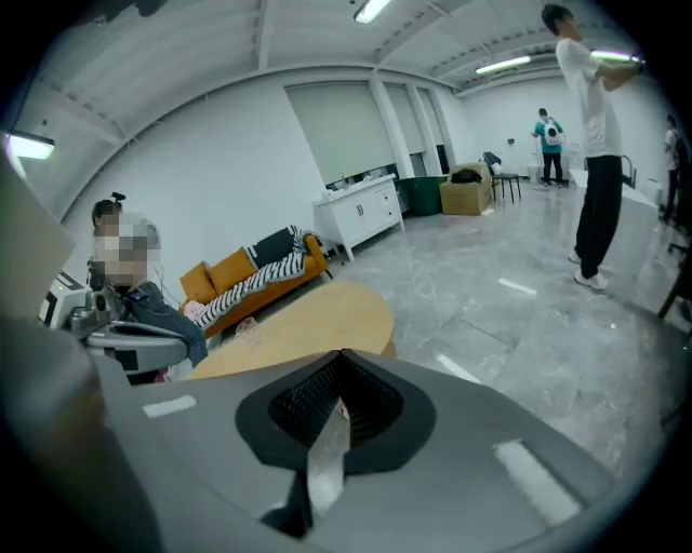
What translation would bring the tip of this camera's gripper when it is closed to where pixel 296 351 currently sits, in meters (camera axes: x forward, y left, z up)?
(0.402, 0.146, -0.216)

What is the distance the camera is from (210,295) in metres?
1.54

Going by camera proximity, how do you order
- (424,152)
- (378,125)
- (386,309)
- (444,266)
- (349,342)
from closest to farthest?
(349,342) → (386,309) → (444,266) → (378,125) → (424,152)

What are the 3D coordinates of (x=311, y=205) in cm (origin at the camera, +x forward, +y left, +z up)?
(208.3, 40.6, 87.2)

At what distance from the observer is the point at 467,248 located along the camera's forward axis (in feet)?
4.42

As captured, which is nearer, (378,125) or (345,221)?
(345,221)

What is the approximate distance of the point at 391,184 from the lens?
1.98 metres

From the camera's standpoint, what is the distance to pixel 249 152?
1560mm

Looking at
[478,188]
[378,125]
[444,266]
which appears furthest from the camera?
[378,125]

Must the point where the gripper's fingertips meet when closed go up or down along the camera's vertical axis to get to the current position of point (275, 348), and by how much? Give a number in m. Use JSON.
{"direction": "down", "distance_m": 0.233}

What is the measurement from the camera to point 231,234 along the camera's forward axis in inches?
69.40

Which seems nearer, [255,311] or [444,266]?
[444,266]

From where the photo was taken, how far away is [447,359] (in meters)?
0.68

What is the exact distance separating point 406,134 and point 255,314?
3969 millimetres

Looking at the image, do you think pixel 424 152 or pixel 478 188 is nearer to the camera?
pixel 478 188

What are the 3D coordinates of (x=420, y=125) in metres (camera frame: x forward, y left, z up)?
(2.581, -1.625, 3.052)

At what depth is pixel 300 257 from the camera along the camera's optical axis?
1.59 m

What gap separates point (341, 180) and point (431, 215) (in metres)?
1.55

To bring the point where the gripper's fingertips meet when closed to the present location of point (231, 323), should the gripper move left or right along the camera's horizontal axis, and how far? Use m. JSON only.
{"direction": "left", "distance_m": 1.084}

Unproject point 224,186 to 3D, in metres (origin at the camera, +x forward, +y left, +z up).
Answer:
(1.563, 1.387, 1.000)

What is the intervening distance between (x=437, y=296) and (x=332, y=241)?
155.8 cm

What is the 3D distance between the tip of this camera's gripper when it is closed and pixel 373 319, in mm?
439

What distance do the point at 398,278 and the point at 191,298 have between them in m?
2.20

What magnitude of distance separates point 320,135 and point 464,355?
2.87m

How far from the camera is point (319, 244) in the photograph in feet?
5.27

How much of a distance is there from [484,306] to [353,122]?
2.96 metres

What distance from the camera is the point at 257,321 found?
1.60 metres
